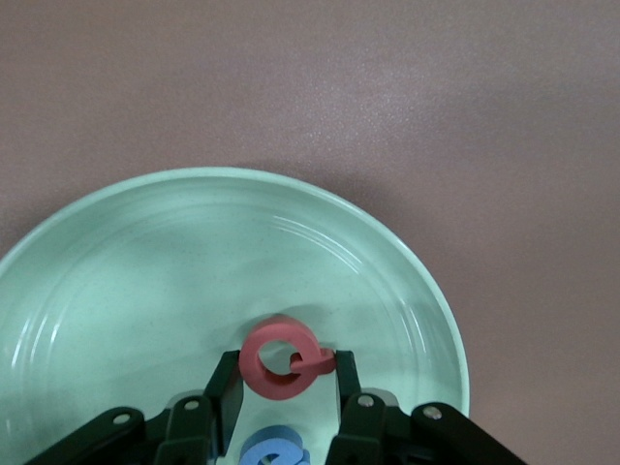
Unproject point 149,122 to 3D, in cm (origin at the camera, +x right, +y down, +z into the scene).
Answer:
(-6.5, -4.4, 14.9)

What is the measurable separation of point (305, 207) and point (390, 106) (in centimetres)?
5.6

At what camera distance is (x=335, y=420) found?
173mm

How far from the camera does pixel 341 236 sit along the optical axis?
152 millimetres

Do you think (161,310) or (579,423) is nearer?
(161,310)

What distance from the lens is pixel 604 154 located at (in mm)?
164

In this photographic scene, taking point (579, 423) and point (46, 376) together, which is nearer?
point (46, 376)

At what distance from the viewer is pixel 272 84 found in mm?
150

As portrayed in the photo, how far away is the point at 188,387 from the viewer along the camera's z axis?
165mm

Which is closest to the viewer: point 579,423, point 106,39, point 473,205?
point 106,39

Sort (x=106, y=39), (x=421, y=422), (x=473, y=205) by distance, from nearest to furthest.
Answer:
(x=421, y=422) → (x=106, y=39) → (x=473, y=205)

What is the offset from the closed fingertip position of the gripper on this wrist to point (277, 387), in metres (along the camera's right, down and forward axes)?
(-0.003, 0.002, -0.013)

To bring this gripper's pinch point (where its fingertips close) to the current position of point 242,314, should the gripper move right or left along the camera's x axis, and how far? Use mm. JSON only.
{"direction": "left", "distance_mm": 19}

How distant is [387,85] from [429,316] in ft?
0.312

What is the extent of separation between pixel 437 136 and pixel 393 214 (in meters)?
0.038

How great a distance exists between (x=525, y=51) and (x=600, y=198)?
0.074 meters

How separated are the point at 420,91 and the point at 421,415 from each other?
12.1 centimetres

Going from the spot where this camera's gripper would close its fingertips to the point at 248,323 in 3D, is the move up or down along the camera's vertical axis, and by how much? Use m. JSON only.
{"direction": "up", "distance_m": 0.021}

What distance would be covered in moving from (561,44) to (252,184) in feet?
0.464

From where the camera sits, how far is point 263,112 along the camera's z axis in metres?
0.151

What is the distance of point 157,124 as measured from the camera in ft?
0.489

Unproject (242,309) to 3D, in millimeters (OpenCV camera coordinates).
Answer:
(-30, 32, 161)

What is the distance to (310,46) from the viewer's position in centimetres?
14.8

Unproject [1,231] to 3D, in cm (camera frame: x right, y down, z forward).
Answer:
(-12.6, -0.1, 15.1)

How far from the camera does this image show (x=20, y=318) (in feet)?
0.474

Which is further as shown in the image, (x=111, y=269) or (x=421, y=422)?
(x=111, y=269)

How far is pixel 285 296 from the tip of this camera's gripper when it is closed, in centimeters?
3.3
